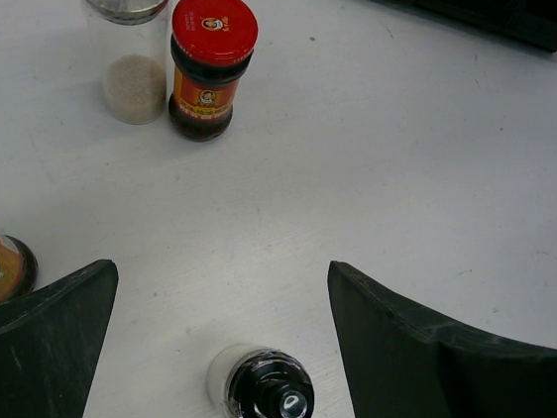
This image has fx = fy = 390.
How far should the hand move laterally to line up with the grey lid located at (128, 4) (inches)?
About 3 in left.
Compute the distance along the gripper's forward axis from the finger tips to the red-capped bottle located at (214, 38). (in inches)
Estimated 8 in.
what's the forward distance to the grey lid located at (128, 4) from the fingertips along the gripper's pointing direction
(in inches)
Something like 8 in.
left or right to line up w/ the red-capped bottle located at (214, 38)?
Pretty sure it's left.
